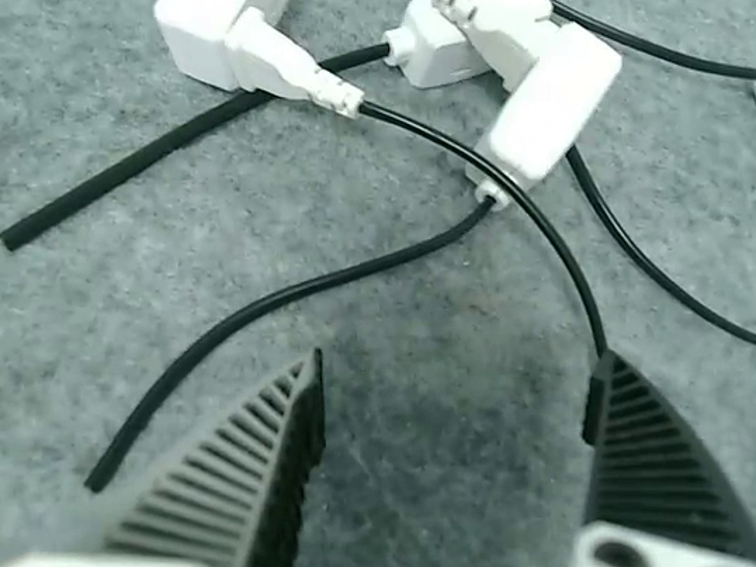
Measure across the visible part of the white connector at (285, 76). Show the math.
Actual span ≈ 3.2 cm
Opposite edges: (230, 33), (325, 108)
Span in pixels = sqrt((325 - 230)^2 + (108 - 33)^2) = 121 px
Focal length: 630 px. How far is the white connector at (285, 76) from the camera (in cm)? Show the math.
Distance from the camera = focal length * actual span / span in pixels = 630 * 3.2 / 121 = 16.7 cm
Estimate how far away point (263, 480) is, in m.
0.087
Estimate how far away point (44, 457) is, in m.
0.141
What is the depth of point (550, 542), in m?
0.164
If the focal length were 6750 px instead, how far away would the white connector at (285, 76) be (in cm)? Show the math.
Distance from the camera = focal length * actual span / span in pixels = 6750 * 3.2 / 121 = 178.5 cm
